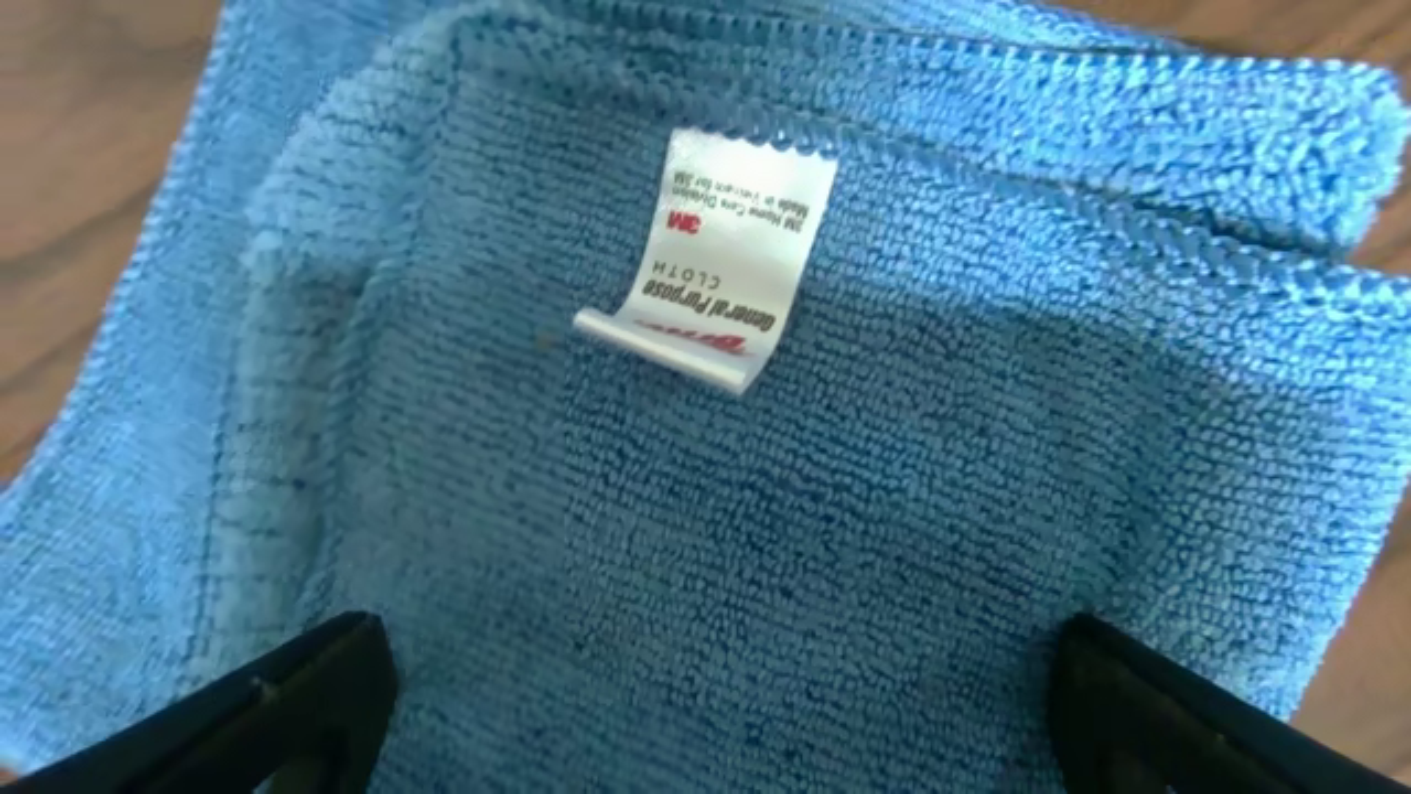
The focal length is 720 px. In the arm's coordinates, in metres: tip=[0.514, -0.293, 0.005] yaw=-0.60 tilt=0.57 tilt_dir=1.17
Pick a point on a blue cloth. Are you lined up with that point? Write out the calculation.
Blue cloth: at (728, 594)
Where the gripper would land: (704, 652)
Error right in the image ≈ 0.004 m
Error up in the image ≈ 0.007 m
Image right, in the arm's axes = (cos(yaw), sin(yaw)) = (cos(-0.60), sin(-0.60)) = (0.825, -0.565)
Image up, in the arm's axes = (-sin(yaw), cos(yaw)) = (0.565, 0.825)
Move = error right * image right + error up * image up = 0.004 * (0.825, -0.565) + 0.007 * (0.565, 0.825) = (0.007, 0.004) m
Goal = tip + move = (0.514, -0.293) + (0.007, 0.004) = (0.521, -0.289) m
Distance to move = sqrt(0.007^2 + 0.004^2) = 0.008 m
Lined up (within 0.02 m)? 0.008 < 0.02, so yes
